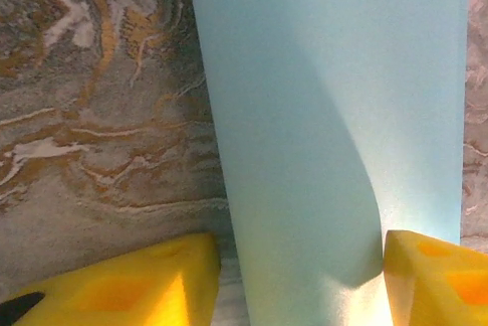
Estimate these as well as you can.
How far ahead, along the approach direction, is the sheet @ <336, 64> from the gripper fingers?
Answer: ~1.0 centimetres.
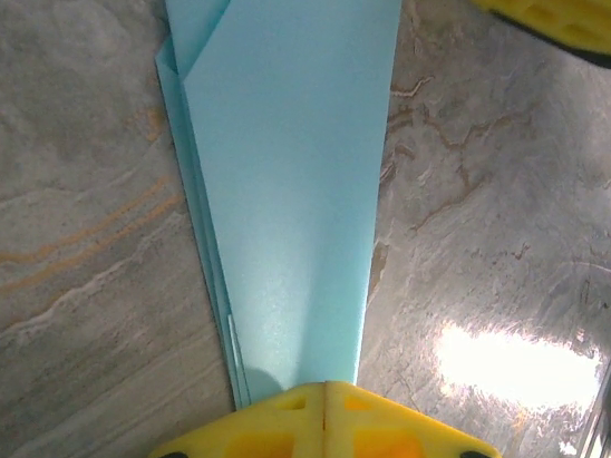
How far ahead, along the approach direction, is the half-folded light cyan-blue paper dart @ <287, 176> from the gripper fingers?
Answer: ~1.2 centimetres.
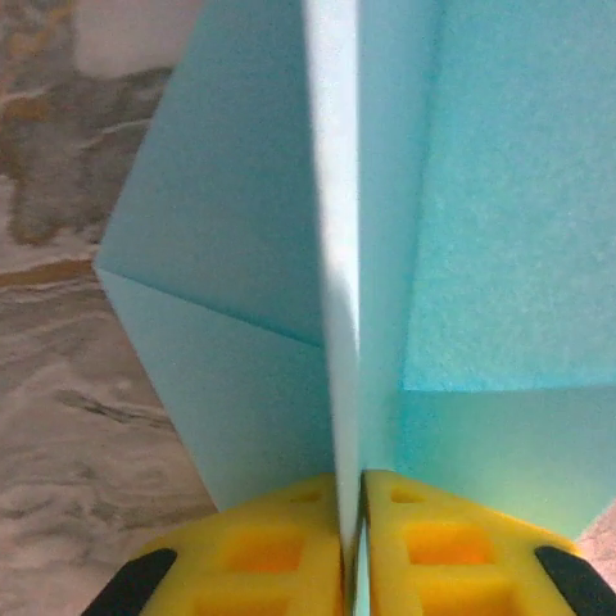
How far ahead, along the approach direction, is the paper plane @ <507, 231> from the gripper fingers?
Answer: ~1.5 centimetres.
